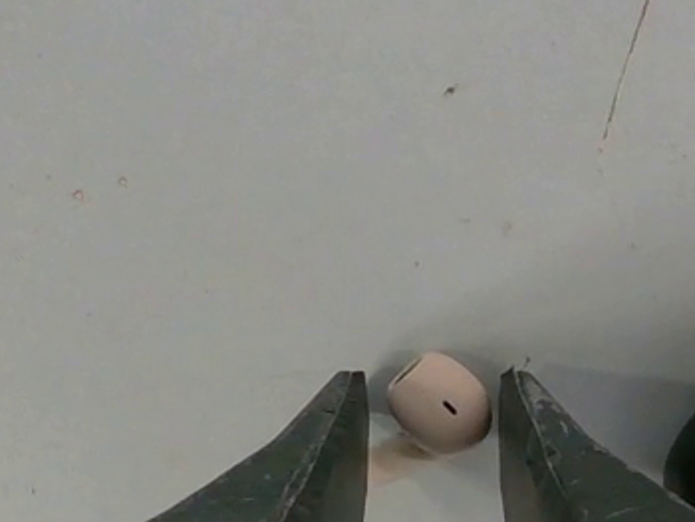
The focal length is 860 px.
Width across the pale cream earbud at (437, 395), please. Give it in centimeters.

~1.7 cm

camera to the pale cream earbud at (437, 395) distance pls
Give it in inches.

~5.7 in

